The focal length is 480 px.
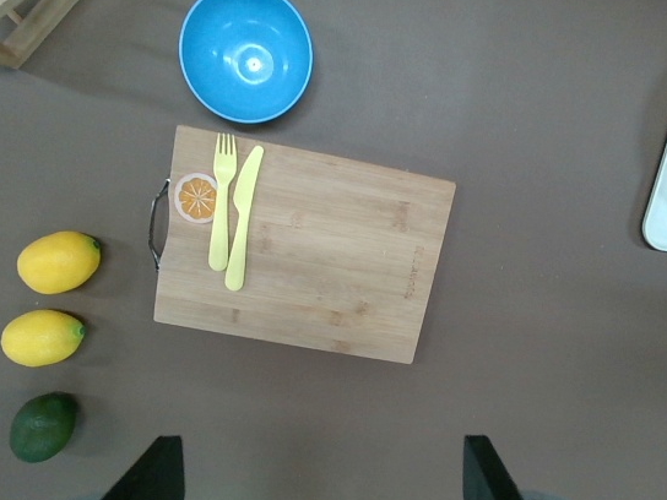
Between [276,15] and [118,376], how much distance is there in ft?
1.56

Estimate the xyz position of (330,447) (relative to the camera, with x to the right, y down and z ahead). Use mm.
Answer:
(-4, 272, 642)

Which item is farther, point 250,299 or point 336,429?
point 336,429

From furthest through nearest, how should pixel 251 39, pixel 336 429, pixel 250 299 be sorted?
pixel 336 429 > pixel 250 299 > pixel 251 39

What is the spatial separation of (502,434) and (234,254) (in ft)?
1.45

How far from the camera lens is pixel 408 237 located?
1.902ft

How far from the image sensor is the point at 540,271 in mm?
604

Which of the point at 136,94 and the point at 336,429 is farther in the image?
the point at 336,429

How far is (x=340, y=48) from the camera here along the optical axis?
54.9 centimetres

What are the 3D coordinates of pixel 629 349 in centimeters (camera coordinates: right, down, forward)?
(40.8, 13.8, 62.7)

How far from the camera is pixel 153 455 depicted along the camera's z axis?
0.441ft

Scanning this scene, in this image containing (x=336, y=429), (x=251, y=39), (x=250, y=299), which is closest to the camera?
(x=251, y=39)

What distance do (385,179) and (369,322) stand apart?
0.591 ft

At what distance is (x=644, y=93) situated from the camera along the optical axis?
56.6 cm

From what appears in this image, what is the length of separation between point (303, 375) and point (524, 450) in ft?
1.10

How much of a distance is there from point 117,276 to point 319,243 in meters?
0.25

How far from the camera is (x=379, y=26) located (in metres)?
0.55

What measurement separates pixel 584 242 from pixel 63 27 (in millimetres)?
663

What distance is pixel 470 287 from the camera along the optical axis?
0.61m

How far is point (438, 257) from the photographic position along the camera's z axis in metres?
0.59

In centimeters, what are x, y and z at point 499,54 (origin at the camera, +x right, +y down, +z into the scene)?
(19.5, -22.9, 55.4)

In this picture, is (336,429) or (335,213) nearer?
(335,213)

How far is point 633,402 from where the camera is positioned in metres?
0.64
